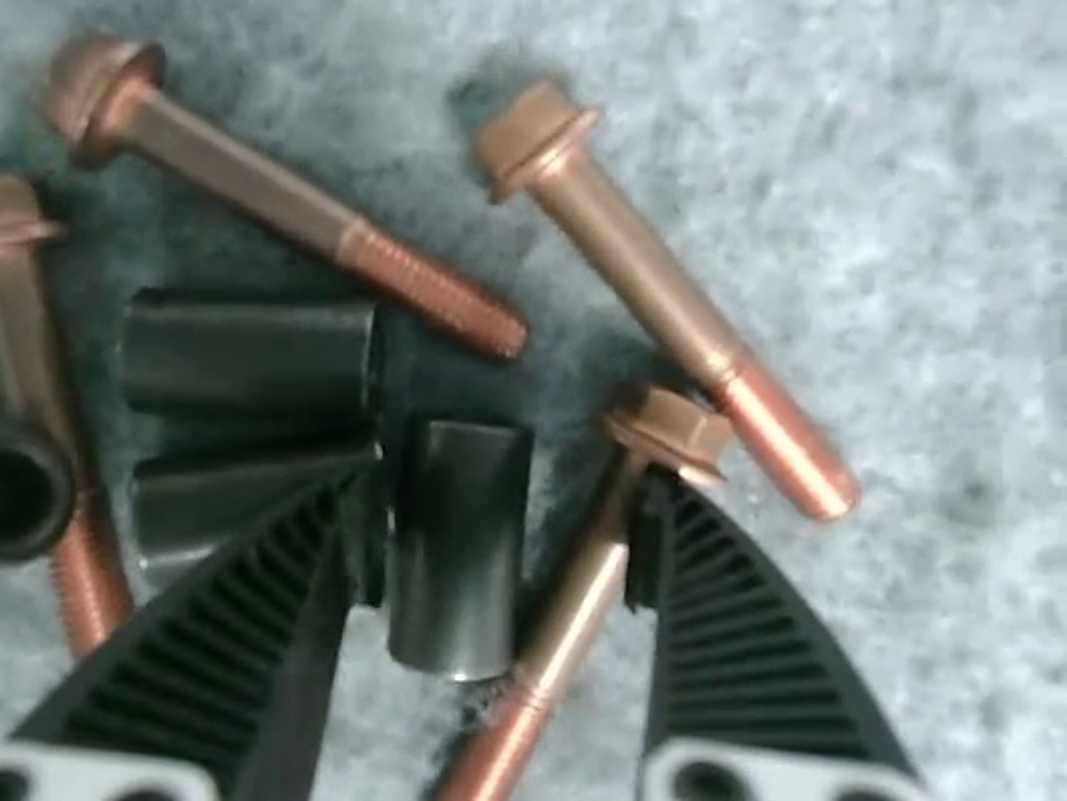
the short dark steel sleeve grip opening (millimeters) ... 19
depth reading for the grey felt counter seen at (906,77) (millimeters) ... 127
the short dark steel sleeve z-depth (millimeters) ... 121
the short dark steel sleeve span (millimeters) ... 34
